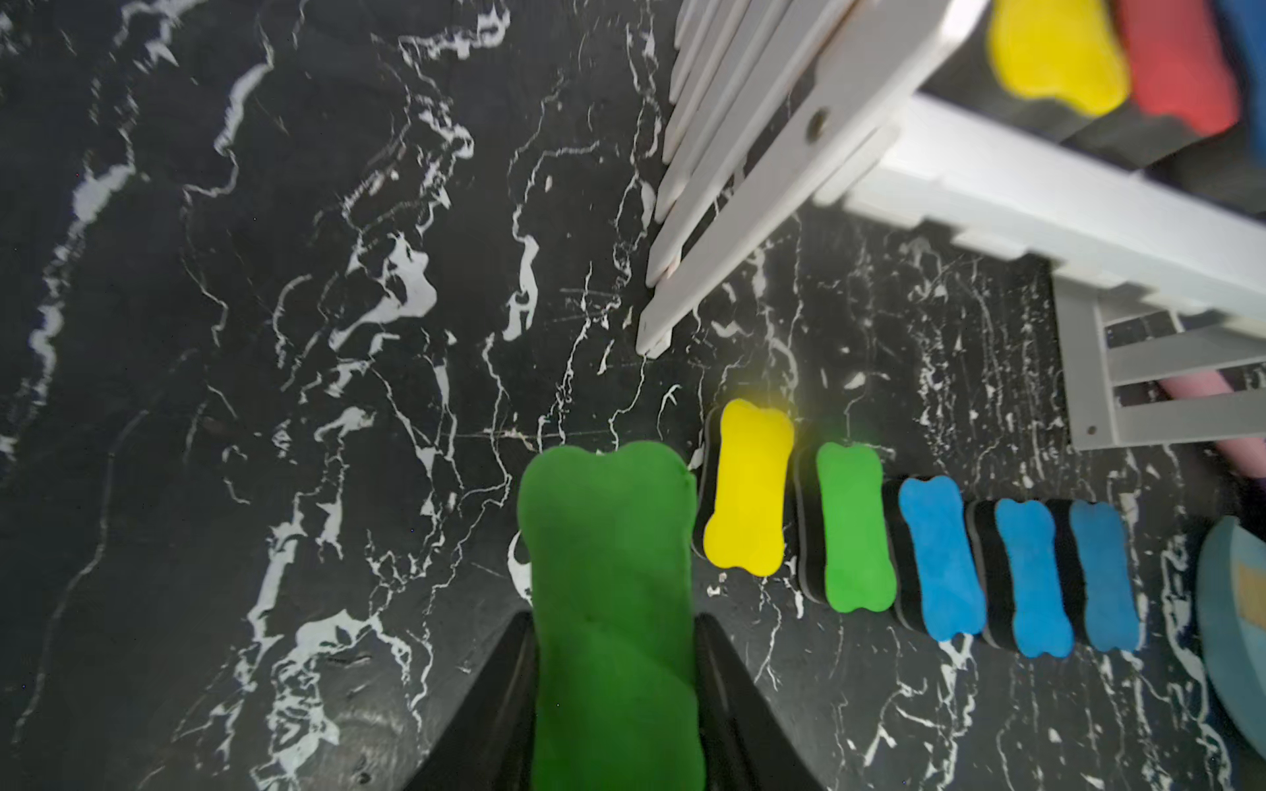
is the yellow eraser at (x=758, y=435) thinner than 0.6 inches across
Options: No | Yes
No
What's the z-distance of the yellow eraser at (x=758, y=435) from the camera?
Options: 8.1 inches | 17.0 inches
8.1 inches
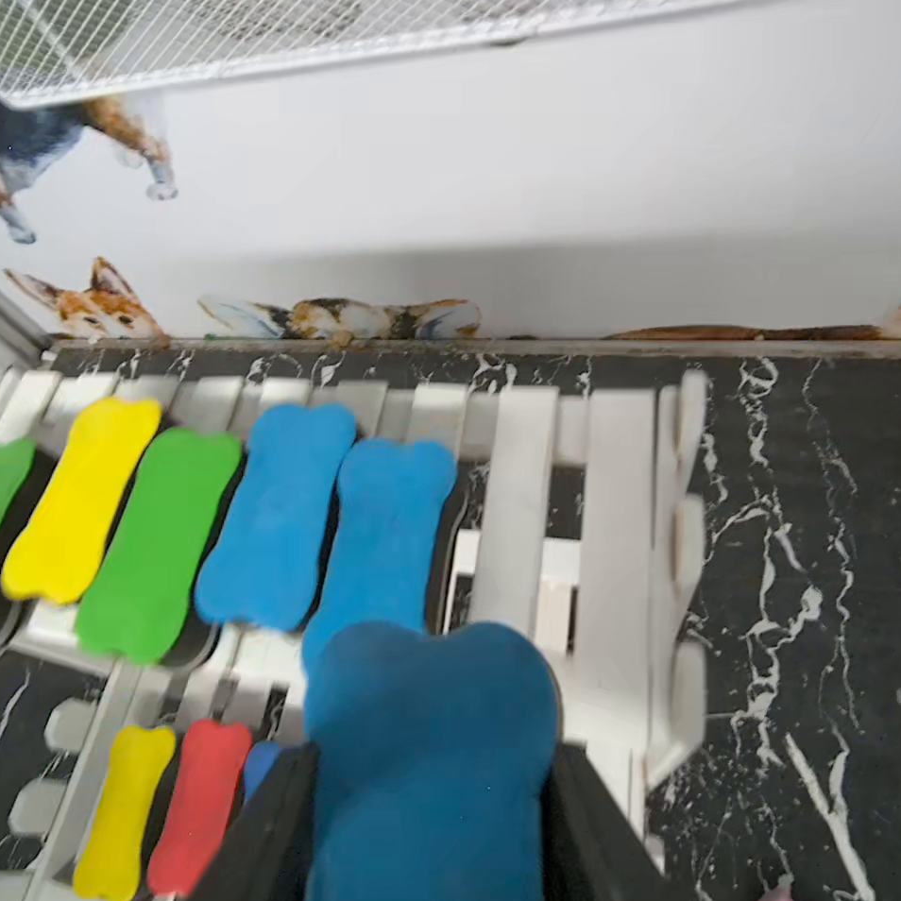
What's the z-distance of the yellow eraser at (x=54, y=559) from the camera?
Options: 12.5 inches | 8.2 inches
8.2 inches
